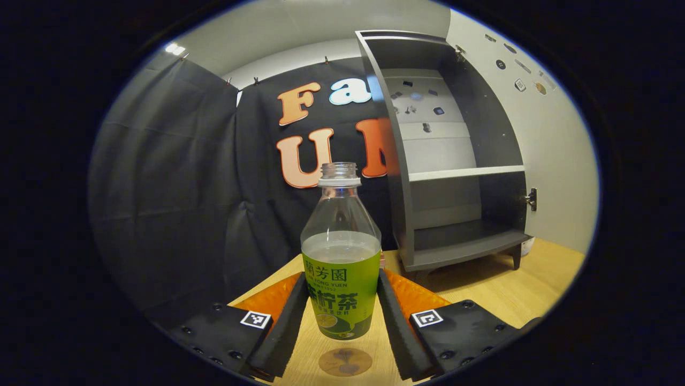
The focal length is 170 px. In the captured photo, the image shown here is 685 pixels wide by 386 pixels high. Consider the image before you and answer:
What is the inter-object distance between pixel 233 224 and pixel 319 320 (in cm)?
83.5

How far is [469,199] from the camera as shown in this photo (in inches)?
19.81

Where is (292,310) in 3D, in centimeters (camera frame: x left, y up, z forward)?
(3.0, -8.1, 7.9)

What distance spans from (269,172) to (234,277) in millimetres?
670

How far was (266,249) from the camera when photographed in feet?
2.780

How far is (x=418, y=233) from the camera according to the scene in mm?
503

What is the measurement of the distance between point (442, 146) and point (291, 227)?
850mm

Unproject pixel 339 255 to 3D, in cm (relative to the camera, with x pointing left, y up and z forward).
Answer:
(0.2, -4.2, 9.7)

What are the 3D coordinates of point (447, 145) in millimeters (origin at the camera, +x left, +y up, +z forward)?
(-402, 209, 539)

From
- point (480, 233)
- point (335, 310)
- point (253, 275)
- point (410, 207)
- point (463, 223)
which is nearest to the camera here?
point (335, 310)

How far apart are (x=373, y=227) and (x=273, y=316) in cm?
9.4

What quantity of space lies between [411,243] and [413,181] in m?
0.139

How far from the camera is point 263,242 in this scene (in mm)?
846

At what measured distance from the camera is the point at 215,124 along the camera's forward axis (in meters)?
0.708

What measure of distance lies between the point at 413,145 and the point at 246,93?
119.2 cm

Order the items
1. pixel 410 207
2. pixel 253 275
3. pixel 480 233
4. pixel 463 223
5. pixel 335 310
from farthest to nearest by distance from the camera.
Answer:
pixel 253 275 → pixel 463 223 → pixel 480 233 → pixel 410 207 → pixel 335 310

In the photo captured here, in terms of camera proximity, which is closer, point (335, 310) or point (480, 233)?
point (335, 310)

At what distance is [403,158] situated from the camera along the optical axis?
0.309 m

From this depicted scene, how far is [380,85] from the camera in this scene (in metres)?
0.310

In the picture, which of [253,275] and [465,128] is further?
[253,275]

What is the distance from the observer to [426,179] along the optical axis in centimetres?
30.1

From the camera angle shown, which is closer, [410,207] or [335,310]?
[335,310]

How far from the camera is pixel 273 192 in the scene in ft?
2.932
